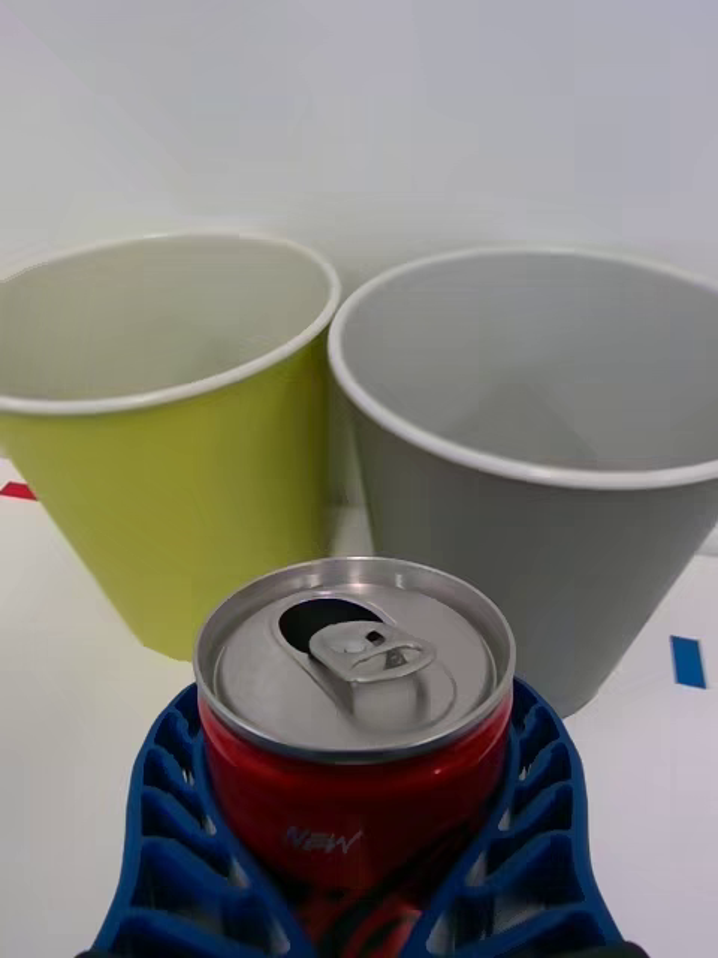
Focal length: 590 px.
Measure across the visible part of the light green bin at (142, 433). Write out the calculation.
Real size ≈ 27.9 cm
Opposite edges: (170, 235), (170, 656)
Size in pixels = 656 - 235 = 421 px
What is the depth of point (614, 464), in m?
0.368
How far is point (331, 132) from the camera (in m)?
0.319
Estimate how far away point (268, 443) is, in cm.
28.7
